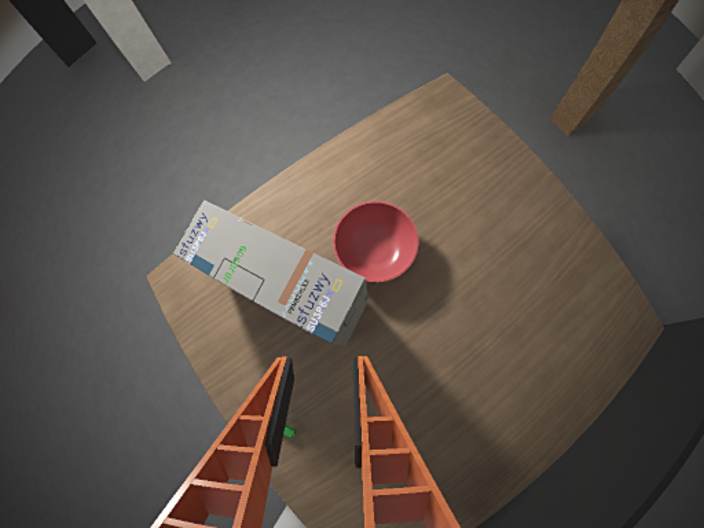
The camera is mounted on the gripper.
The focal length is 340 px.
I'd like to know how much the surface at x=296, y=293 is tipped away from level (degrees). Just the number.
0
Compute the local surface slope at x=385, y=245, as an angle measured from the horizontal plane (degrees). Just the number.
2
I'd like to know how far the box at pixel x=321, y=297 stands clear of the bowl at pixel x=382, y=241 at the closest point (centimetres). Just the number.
1.8
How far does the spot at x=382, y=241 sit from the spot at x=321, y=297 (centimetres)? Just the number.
22.3
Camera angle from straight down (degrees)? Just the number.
15
